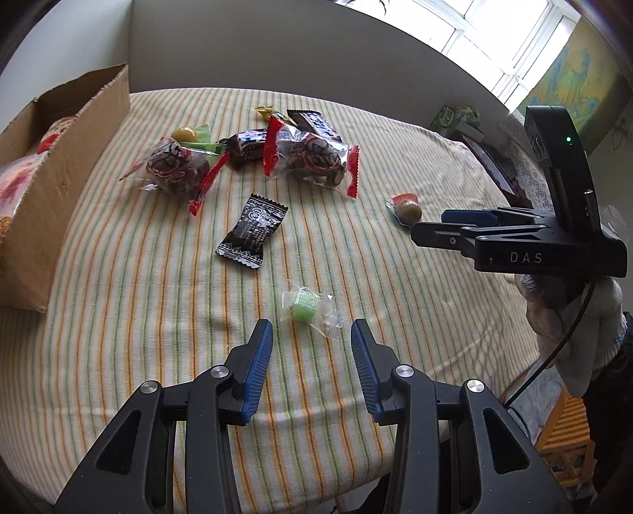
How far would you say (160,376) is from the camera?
0.312 ft

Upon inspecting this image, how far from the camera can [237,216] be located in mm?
158

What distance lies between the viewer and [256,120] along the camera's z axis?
226 millimetres

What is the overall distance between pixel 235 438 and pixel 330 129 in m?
0.26

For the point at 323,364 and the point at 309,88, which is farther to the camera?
the point at 309,88

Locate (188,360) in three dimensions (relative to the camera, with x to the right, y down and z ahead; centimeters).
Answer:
(-6.3, 5.0, 10.5)

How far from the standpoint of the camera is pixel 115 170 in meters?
0.14

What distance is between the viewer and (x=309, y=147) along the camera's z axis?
6.88 inches

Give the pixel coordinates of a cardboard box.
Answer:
[59,157]

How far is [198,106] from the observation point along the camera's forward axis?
0.700 ft

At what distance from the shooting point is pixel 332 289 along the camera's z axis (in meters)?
0.15

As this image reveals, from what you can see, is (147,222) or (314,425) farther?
(147,222)

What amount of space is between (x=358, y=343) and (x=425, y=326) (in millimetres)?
90

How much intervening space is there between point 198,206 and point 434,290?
0.18 m

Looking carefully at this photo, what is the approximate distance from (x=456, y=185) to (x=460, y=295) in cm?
19.5

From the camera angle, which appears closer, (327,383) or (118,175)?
(327,383)

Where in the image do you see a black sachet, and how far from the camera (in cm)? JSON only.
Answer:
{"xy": [253, 232], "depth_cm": 14.3}

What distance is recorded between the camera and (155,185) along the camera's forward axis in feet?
0.49

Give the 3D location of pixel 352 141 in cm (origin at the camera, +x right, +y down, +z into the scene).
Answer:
(4.8, -14.2, 25.9)
